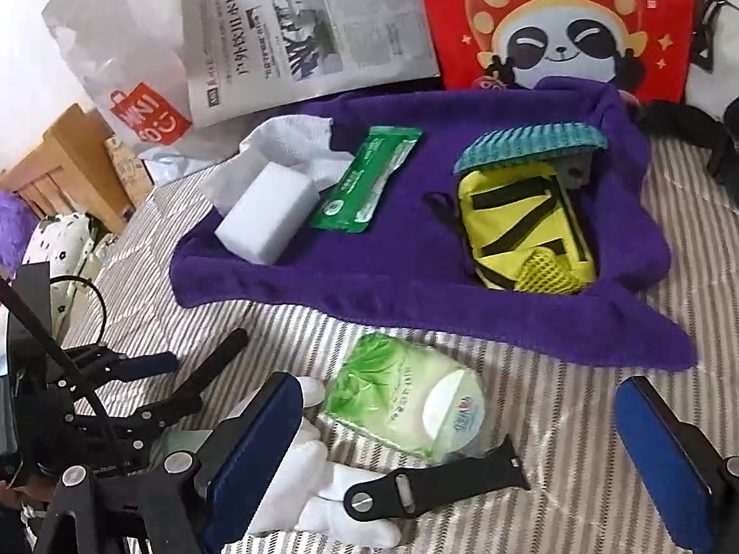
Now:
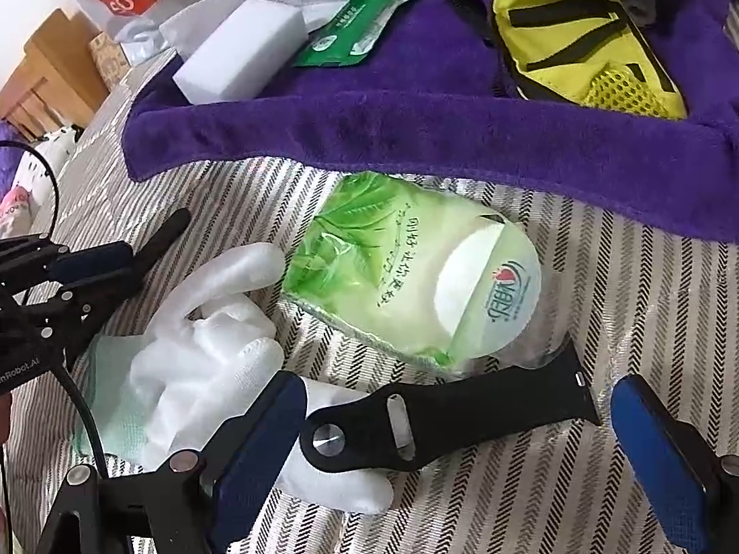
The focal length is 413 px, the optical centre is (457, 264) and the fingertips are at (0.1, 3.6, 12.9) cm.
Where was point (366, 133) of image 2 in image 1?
[373, 303]
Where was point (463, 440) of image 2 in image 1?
[444, 500]
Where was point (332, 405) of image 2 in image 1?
[362, 481]
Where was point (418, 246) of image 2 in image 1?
[412, 385]
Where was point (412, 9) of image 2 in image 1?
[401, 178]
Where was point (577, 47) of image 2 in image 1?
[520, 227]
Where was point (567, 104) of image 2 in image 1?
[505, 287]
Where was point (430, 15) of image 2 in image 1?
[415, 187]
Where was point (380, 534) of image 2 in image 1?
out of view
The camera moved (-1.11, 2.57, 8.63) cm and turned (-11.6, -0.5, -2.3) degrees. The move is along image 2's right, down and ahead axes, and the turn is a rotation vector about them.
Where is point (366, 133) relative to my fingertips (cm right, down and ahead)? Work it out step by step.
In image 1: (373, 303)
Lens distortion: too large to triangulate
Estimated depth: about 16.2 cm
Right of the camera: about -3.8 cm
Down from the camera: about -5.4 cm
From the fingertips = (right, down, depth) - fingertips = (-3.8, -5.4, 16.2) - (0.1, 3.6, 12.9) = (-3.9, -9.0, 3.3) cm
Would closing now pinch that exact spot? no
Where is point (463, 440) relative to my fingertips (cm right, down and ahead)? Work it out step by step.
In image 1: (444, 500)
Lens distortion: too large to triangulate
Estimated depth: about 11.7 cm
Right of the camera: about 0.2 cm
Down from the camera: about 5.3 cm
From the fingertips = (right, down, depth) - fingertips = (0.2, 5.3, 11.7) - (0.1, 3.6, 12.9) = (0.1, 1.7, -1.2) cm
Would closing now pinch that exact spot? maybe
